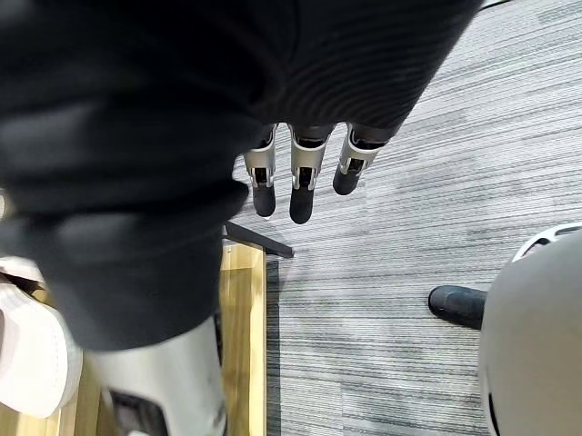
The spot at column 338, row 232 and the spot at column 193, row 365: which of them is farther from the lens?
the spot at column 338, row 232
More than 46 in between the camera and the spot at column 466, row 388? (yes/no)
no
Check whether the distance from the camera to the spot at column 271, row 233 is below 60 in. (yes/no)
yes
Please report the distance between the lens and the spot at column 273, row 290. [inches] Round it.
27 in
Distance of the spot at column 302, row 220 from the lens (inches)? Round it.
7 in
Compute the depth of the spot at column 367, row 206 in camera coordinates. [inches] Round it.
24 in
